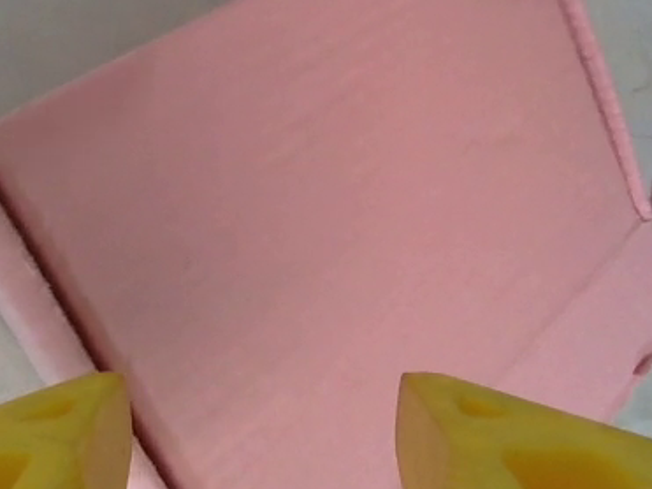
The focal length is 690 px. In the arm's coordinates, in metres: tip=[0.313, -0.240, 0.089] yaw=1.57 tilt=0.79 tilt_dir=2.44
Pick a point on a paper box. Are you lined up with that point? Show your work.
Paper box: at (362, 178)
Where the gripper would land, going straight down: (187, 382)
Offset right in the picture ≈ 0.036 m
Offset up in the picture ≈ 0.034 m
Picture right, in the arm's axes = (cos(yaw), sin(yaw)) = (cos(1.57), sin(1.57)) = (0.001, 1.000)
Picture up, in the arm's axes = (-sin(yaw), cos(yaw)) = (-1.000, 0.001)
Move = offset right · picture right + offset up · picture up = 0.036 · (0.001, 1.000) + 0.034 · (-1.000, 0.001) = (-0.034, 0.036) m
New position = tip + move = (0.313, -0.240) + (-0.034, 0.036) = (0.279, -0.204) m
Distance to move = √((-0.034)² + 0.036²) = 0.050 m
Lined up (within 0.02 m)? 0.050 ≥ 0.02, so no
